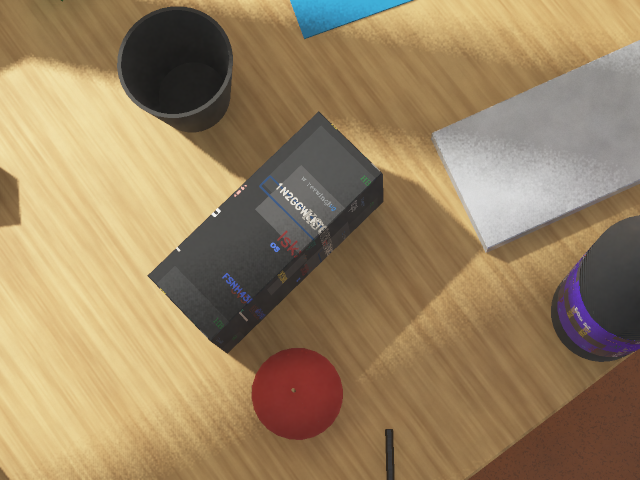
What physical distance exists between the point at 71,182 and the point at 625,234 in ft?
1.51

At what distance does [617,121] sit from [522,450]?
750 mm

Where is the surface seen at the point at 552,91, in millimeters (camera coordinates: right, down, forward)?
(182, -116, 980)

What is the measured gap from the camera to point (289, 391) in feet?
2.97

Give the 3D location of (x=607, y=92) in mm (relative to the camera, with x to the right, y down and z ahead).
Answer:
(224, -115, 978)

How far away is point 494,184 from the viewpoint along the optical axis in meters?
0.97

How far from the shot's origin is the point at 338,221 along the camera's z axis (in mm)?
911

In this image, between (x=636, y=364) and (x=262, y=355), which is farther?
(x=636, y=364)

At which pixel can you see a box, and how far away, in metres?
[271,233], 0.896 metres

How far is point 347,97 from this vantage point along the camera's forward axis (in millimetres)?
1010

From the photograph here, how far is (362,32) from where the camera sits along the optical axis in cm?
102.0

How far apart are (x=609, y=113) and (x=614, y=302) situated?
0.25 meters

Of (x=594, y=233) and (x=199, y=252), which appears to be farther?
(x=594, y=233)

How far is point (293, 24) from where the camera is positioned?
102.5cm

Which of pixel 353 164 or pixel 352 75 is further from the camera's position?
pixel 352 75

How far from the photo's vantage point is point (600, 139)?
0.97 meters

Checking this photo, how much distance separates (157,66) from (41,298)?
0.21 metres

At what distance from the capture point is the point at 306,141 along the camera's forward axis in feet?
2.98
